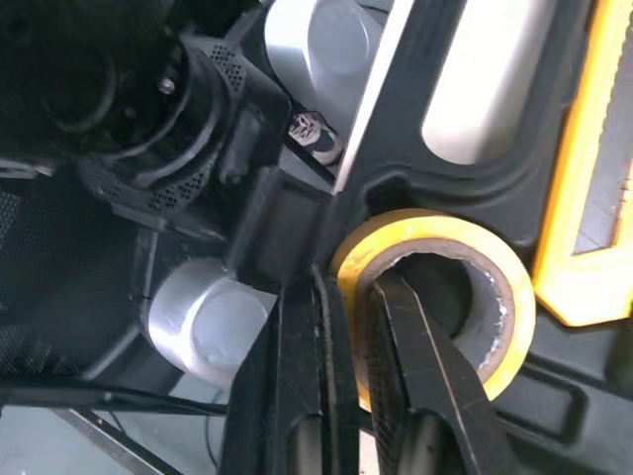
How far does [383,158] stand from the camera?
0.375ft

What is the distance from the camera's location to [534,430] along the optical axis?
0.323 feet

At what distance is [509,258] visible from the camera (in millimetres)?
89

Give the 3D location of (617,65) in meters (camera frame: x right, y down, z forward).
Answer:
(0.081, -0.046, 0.103)

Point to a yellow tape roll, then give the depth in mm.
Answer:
(497, 284), 91 mm

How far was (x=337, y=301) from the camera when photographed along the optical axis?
75 mm

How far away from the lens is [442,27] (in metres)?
0.12

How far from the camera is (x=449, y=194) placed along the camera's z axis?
0.357 feet

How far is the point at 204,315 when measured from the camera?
9.84 inches

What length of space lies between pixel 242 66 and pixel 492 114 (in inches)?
5.90

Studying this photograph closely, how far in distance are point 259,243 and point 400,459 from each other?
0.224 ft

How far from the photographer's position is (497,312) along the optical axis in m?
0.09

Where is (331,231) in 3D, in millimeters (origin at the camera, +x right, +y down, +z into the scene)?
(5, -2, 117)

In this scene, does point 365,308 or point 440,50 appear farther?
point 440,50

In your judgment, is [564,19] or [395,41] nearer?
[564,19]

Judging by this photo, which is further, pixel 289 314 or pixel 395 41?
pixel 395 41

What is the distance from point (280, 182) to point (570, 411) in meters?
0.10

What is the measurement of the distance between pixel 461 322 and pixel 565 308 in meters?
0.03
